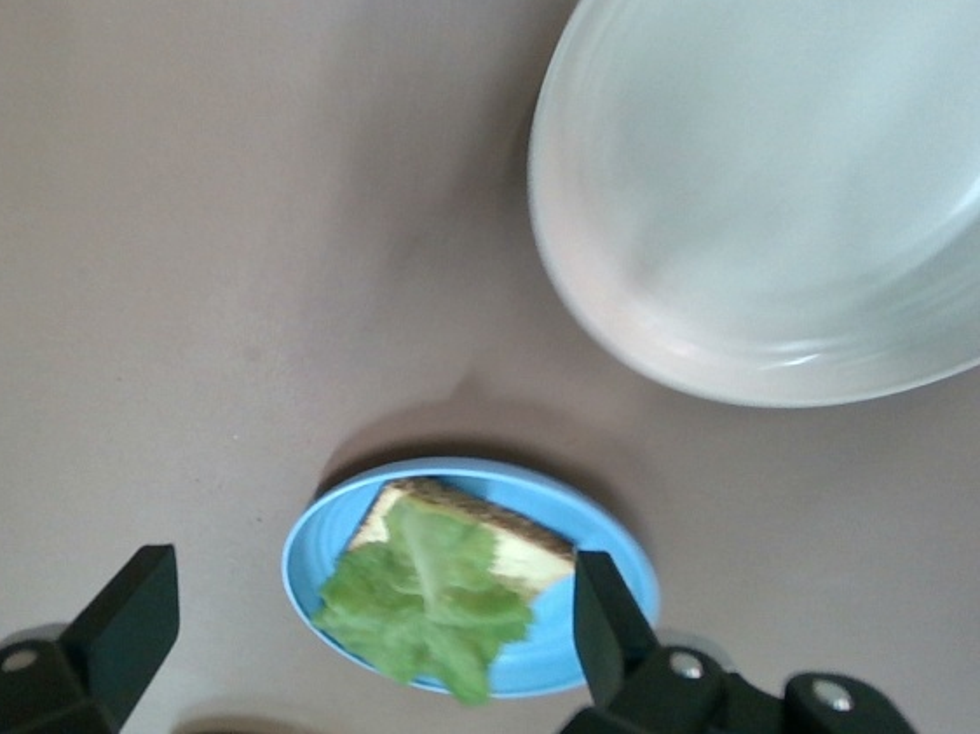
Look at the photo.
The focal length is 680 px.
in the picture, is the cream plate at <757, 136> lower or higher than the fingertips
Higher
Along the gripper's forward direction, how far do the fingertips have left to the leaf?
0.179 m
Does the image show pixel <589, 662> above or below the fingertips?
Below
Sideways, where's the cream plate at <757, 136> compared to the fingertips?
Right by 0.124 m
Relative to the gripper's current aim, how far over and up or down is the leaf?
Right by 0.007 m, down by 0.112 m
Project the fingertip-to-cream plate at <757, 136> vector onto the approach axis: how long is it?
0.076 m
